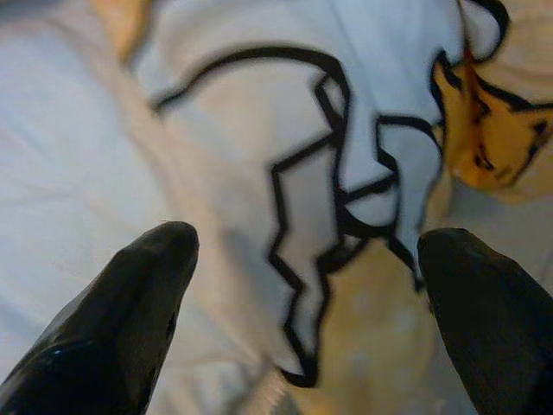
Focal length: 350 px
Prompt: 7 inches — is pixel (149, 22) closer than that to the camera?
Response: Yes

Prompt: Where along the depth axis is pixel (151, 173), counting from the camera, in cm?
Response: 13.8 centimetres

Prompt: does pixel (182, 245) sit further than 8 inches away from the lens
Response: No

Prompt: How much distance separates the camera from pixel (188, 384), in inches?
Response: 5.9 inches

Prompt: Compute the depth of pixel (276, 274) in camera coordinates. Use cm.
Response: 13.2 centimetres

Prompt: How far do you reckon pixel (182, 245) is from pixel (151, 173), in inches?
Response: 2.2 inches

